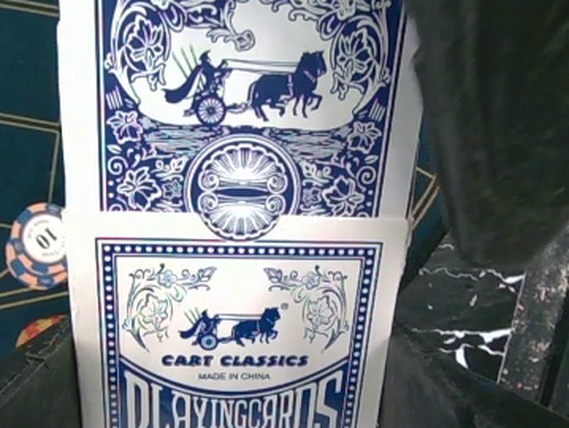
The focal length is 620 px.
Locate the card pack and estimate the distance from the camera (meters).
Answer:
(229, 400), 0.128 meters

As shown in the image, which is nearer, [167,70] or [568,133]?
[568,133]

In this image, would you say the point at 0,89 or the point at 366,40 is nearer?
the point at 366,40

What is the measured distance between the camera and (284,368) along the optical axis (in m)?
0.126

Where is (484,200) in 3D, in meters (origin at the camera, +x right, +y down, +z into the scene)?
(0.027, -0.002, 0.088)

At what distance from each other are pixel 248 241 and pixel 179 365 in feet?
0.099

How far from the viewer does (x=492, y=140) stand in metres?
0.081

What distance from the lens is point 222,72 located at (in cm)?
10.7

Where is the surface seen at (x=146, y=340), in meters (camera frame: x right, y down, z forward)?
(-0.028, 0.025, 0.122)

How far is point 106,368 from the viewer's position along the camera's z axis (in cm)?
12.3

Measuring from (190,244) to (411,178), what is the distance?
4.3 centimetres

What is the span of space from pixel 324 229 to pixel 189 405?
0.047 metres

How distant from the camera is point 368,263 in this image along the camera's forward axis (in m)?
0.121

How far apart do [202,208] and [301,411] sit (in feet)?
0.163

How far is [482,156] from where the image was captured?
83 mm

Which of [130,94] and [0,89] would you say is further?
[0,89]

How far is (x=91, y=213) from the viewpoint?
0.113m

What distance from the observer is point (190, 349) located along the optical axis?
123 mm
